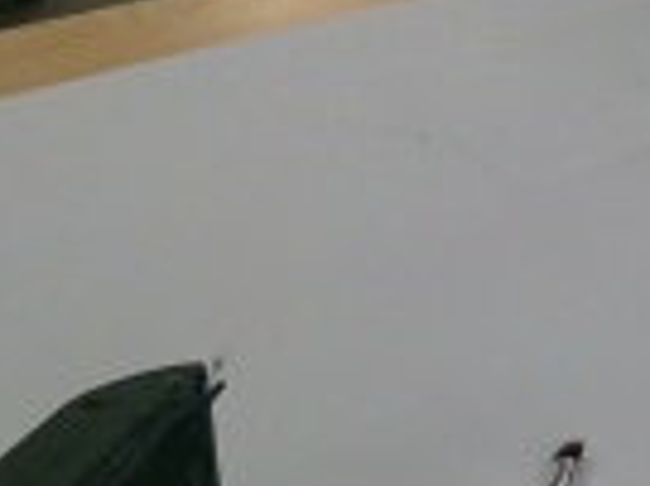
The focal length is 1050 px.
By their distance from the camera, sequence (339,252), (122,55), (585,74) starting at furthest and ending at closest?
1. (122,55)
2. (585,74)
3. (339,252)

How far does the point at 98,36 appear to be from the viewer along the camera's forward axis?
48.3 cm

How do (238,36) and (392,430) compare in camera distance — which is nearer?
(392,430)

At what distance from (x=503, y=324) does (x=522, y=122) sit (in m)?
0.11

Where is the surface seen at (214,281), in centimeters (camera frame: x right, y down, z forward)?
(-3.0, 1.2, 31.4)

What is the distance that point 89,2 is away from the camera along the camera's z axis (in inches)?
73.58

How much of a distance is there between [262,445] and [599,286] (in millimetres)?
108

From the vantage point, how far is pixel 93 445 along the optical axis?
0.267 ft

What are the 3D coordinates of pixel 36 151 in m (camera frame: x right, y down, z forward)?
(-0.092, -0.029, 0.374)

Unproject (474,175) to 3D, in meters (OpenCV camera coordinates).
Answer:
(0.050, -0.022, 0.346)

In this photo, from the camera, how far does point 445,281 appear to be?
304 mm

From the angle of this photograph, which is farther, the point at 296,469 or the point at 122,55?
the point at 122,55

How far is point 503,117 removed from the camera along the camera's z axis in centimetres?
37.4

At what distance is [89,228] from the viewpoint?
0.34m

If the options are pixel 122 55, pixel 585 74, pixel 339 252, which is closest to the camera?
pixel 339 252

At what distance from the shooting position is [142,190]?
35.3 cm

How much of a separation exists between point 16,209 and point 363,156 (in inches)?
4.27

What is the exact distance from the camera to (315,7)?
49.7 centimetres

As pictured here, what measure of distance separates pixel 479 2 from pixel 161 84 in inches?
5.39

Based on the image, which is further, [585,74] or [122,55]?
[122,55]

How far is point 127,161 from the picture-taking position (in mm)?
367

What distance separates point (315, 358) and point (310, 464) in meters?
0.04

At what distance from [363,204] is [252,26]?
0.17 meters
